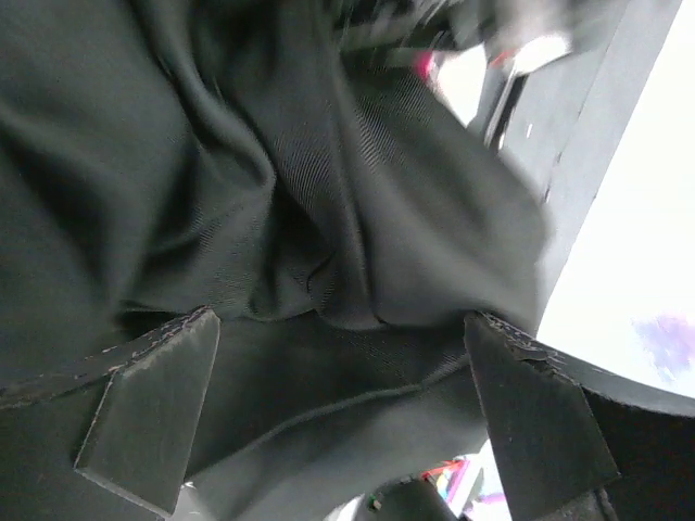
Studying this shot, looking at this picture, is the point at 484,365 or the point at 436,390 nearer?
the point at 484,365

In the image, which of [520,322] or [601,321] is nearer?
[520,322]

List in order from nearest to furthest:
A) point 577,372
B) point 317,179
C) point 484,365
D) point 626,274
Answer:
point 577,372 → point 484,365 → point 317,179 → point 626,274

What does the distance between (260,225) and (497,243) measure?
0.08 meters

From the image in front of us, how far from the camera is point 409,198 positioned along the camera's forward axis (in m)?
0.14

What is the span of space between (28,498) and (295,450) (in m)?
0.11

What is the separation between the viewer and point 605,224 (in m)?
0.40

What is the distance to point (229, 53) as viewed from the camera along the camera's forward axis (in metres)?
0.13

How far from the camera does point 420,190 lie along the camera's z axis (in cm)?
14.0

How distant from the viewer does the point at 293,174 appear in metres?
0.14

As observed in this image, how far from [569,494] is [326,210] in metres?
0.10

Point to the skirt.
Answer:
(272, 206)

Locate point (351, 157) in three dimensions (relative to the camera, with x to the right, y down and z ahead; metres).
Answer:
(0.001, -0.033, 0.131)

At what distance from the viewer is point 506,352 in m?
0.10

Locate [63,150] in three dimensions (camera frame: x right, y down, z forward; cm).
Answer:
(-8.2, -3.3, 12.1)

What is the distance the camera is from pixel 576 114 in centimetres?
34.7

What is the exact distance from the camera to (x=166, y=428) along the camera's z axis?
0.10m

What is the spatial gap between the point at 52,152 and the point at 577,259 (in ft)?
1.35
